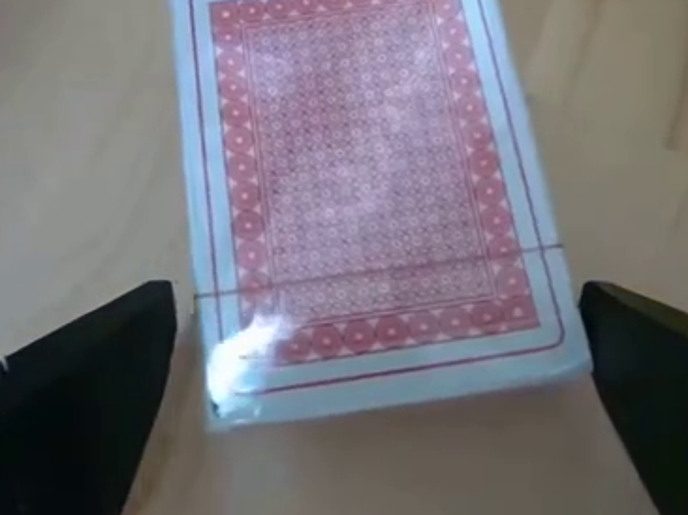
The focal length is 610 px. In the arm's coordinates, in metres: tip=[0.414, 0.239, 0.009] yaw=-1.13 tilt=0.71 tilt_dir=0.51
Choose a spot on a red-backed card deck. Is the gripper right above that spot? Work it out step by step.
Red-backed card deck: at (371, 171)
Where the gripper would land: (385, 313)
Offset right in the image: about -0.001 m
Offset up in the image: about 0.026 m
Image right, in the arm's axes = (cos(yaw), sin(yaw)) = (cos(-1.13), sin(-1.13)) = (0.427, -0.904)
Image up, in the arm's axes = (-sin(yaw), cos(yaw)) = (0.904, 0.427)
Move = offset right * image right + offset up * image up = -0.001 * (0.427, -0.904) + 0.026 * (0.904, 0.427) = (0.023, 0.012) m
New position = tip + move = (0.414, 0.239) + (0.023, 0.012) = (0.437, 0.251) m
Distance to move = sqrt(0.023^2 + 0.012^2) = 0.026 m
Lined up (within 0.02 m)? 0.026 >= 0.02, so no
